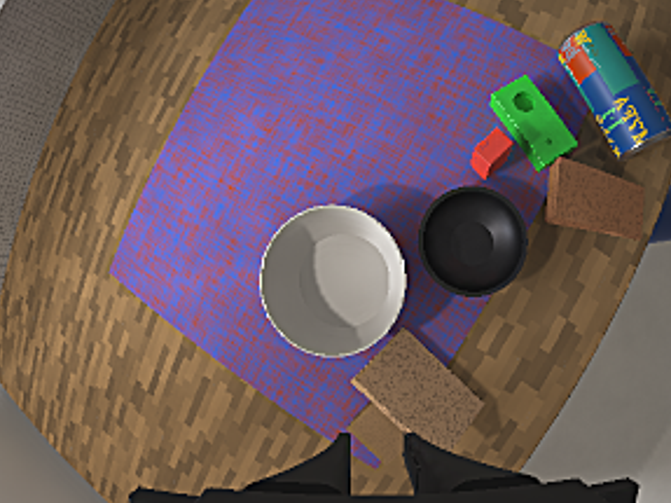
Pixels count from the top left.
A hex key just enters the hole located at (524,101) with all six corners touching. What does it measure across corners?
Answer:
Approximately 0.8 inches
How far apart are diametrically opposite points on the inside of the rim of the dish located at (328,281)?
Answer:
Approximately 5.0 inches
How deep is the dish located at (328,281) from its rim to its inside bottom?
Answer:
Approximately 1.9 inches
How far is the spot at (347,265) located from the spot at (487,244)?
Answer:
Approximately 5.3 inches
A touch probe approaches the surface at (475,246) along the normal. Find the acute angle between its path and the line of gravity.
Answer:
Approximately 0 deg
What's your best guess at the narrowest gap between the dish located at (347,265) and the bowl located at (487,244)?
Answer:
Approximately 0.6 inches
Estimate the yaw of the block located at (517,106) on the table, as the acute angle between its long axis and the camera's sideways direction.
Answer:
Approximately 58 deg
